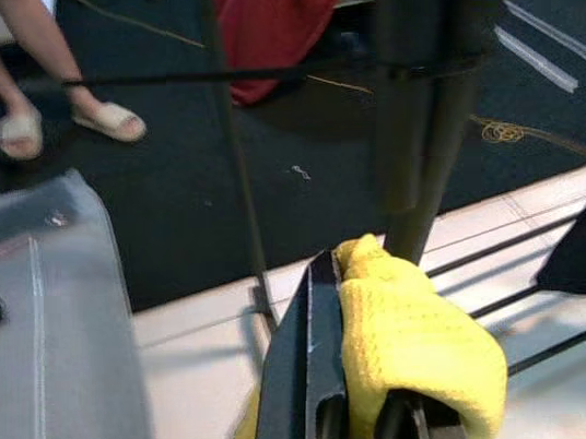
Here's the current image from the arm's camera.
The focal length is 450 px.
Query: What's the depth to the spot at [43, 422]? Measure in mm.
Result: Along the camera's viewing axis, the spot at [43, 422] is 489 mm out.
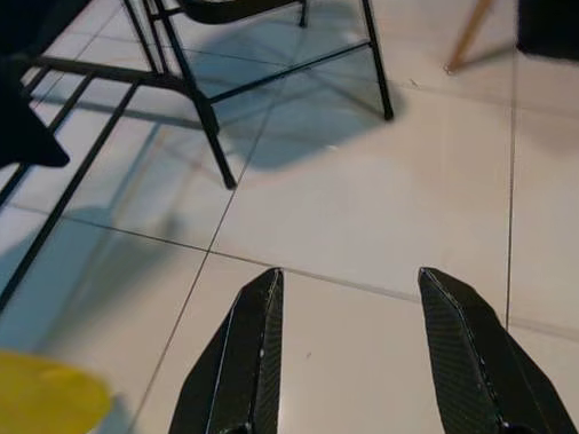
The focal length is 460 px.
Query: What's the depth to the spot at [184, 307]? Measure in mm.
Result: Along the camera's viewing axis, the spot at [184, 307] is 829 mm out.
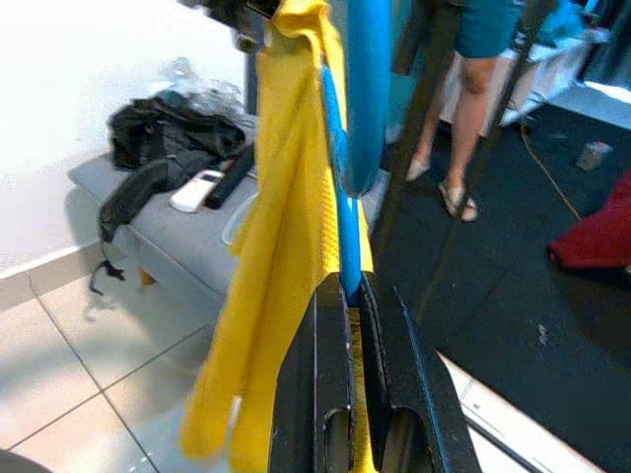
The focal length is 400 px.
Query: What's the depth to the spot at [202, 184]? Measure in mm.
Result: Along the camera's viewing axis, the spot at [202, 184] is 803 mm out.
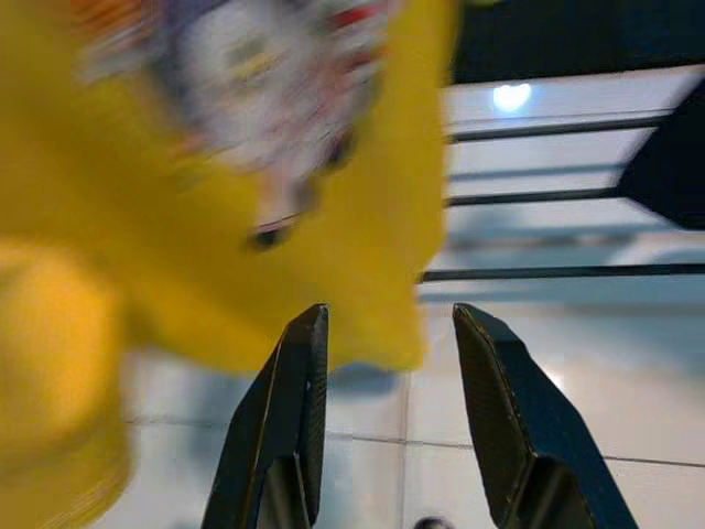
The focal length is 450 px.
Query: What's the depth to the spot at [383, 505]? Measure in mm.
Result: Along the camera's viewing axis, the spot at [383, 505] is 626 mm out.
